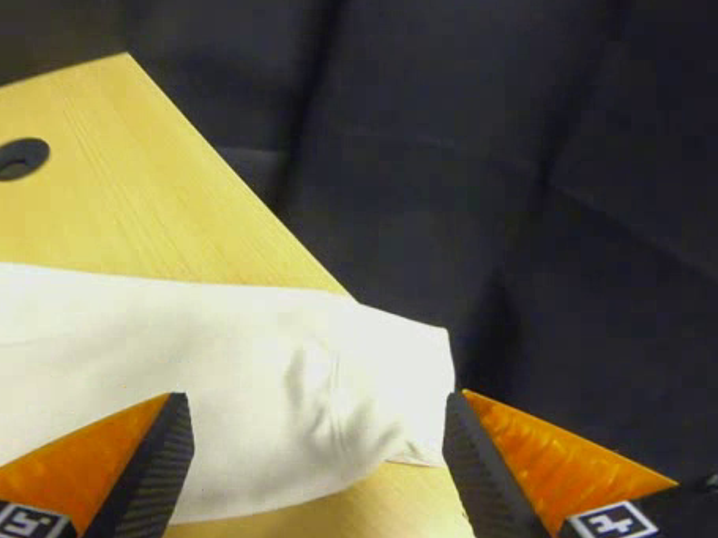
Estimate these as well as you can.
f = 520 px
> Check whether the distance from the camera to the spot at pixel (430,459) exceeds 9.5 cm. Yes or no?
yes
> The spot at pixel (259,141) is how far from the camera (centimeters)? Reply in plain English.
Somewhere near 52.2 cm.
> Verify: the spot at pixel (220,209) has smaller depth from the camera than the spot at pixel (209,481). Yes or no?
no
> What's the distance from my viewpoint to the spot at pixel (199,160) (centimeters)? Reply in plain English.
Approximately 30.0 cm.
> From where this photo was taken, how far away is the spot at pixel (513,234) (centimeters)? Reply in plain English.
The spot at pixel (513,234) sits about 52.9 cm away.
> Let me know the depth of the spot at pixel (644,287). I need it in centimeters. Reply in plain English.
Roughly 44.6 cm from the viewpoint.
